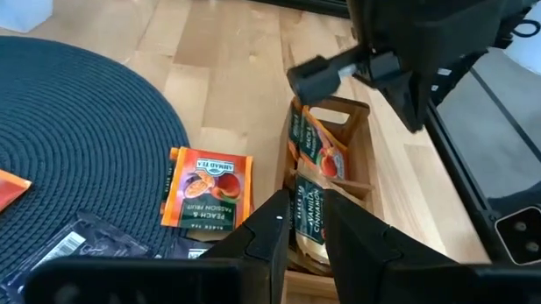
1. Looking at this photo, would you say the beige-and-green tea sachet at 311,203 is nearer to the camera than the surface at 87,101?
Yes
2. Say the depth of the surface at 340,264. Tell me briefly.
Roughly 7.9 cm from the viewpoint.
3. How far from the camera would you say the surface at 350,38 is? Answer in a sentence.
It's roughly 47.4 cm from the lens.
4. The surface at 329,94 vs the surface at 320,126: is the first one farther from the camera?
No
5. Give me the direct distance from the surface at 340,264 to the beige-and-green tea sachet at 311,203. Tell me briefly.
Close to 11.0 cm.
